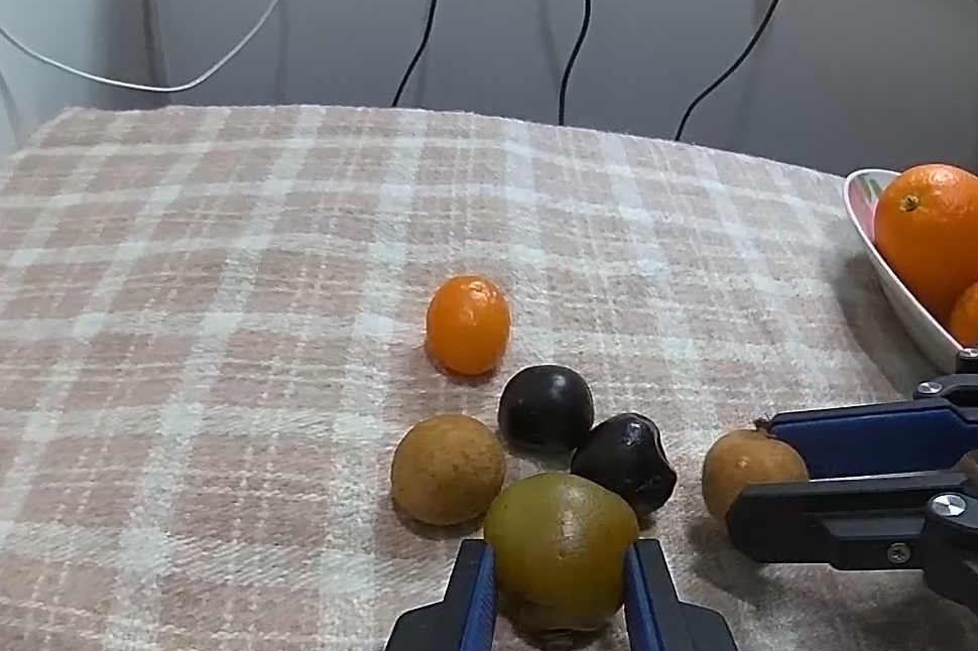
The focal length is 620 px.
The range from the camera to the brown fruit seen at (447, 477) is 13.2 centimetres.
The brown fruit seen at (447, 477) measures 2.6 centimetres across.
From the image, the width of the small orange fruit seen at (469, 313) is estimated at 2.3 centimetres.
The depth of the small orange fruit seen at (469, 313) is 16.6 centimetres.
